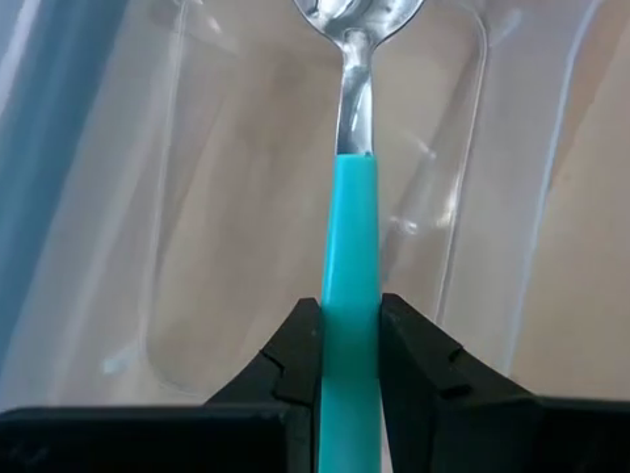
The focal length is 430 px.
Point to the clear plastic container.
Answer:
(209, 197)

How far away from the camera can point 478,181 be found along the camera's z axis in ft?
0.55

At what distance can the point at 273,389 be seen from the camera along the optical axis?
0.201ft

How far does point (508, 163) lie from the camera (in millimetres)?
166

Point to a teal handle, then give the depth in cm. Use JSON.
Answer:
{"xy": [349, 237], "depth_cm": 10.3}

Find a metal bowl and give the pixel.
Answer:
(356, 13)

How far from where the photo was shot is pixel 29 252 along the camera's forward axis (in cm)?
17.6

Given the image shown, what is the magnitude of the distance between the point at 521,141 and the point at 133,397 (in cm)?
19.1

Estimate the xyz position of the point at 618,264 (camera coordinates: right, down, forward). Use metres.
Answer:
(0.118, 0.011, 0.166)

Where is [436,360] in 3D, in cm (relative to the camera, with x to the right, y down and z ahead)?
(2.0, 2.1, 7.1)

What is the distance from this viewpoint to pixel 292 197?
17.1 cm

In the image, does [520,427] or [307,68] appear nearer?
[520,427]

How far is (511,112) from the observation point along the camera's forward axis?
165 millimetres

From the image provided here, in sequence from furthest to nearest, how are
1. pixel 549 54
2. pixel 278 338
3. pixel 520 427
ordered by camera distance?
pixel 549 54 → pixel 278 338 → pixel 520 427

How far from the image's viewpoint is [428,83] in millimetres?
166

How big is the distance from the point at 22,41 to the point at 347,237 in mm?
163

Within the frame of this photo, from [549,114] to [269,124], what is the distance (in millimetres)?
108

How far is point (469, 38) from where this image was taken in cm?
16.4

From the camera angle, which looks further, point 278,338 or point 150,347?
point 150,347

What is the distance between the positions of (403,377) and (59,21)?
0.614 feet
